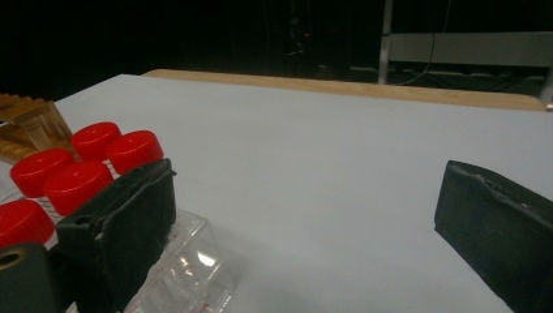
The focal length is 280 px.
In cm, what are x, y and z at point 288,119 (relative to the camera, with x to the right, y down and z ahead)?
(1.7, -5.0, 38.8)

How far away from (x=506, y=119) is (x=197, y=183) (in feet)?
1.152

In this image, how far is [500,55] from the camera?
4.383 feet

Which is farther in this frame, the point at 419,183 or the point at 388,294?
the point at 419,183

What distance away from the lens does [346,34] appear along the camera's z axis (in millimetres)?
1612

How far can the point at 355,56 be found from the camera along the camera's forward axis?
2.113 meters

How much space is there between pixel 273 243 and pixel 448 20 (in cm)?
193.7

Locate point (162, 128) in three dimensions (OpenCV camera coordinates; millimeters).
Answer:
(-166, -41, 414)

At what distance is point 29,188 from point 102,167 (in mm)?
31

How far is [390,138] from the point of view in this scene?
0.318 meters

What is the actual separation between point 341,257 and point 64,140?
1.252 ft

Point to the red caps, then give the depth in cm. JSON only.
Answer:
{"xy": [78, 172], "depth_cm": 10.3}

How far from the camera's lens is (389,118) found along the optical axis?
0.355m

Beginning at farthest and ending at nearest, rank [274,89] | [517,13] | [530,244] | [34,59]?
[517,13]
[34,59]
[274,89]
[530,244]

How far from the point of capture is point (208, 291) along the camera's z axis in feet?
0.547

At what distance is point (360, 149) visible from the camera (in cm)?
30.8

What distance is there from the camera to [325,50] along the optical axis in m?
2.027

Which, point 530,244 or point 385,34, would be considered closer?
point 530,244
